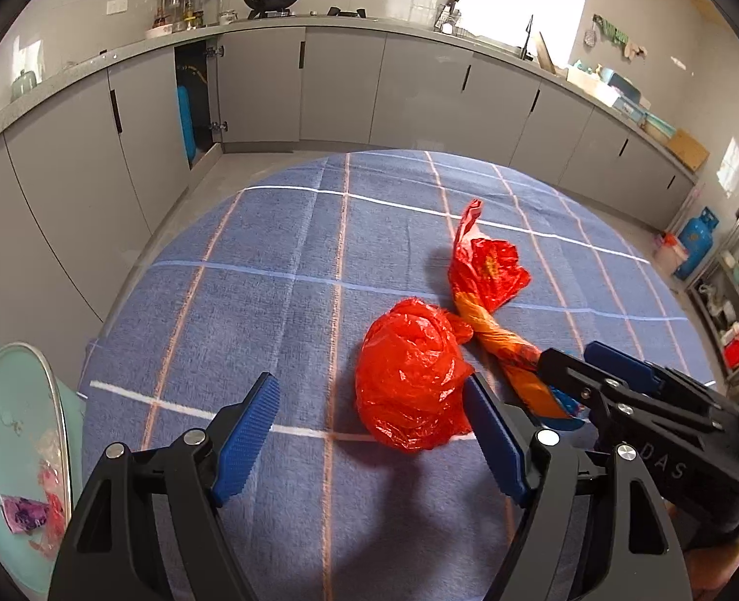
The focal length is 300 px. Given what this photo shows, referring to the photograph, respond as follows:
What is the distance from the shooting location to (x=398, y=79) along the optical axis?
1.20 meters

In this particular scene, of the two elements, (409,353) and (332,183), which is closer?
(409,353)

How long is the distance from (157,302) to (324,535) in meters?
0.16

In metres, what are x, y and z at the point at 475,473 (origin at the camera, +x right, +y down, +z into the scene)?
(0.054, 0.088, 0.130)

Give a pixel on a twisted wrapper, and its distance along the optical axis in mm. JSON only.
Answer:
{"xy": [487, 277], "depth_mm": 187}

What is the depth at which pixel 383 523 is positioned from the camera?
10.9 centimetres

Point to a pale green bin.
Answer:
(22, 444)

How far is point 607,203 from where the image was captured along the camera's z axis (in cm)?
170.1

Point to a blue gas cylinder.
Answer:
(695, 243)

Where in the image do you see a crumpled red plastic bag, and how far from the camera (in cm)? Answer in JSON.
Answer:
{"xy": [411, 375], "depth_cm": 11.0}

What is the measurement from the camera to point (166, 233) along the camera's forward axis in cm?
101.0

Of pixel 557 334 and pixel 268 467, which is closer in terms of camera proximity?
pixel 268 467

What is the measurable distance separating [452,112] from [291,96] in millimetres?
837

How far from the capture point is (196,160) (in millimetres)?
1214

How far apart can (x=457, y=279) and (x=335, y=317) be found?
0.262 feet

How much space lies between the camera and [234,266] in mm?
180

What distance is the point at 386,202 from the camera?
0.25 m

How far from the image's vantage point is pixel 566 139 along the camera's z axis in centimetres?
136.3

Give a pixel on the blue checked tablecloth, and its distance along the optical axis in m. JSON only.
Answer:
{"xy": [272, 297], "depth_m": 0.172}

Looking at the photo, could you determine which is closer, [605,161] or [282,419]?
[282,419]

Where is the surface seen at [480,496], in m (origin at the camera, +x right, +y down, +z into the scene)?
(0.056, 0.099, 0.122)

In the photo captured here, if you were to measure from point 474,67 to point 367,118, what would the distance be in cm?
63.3
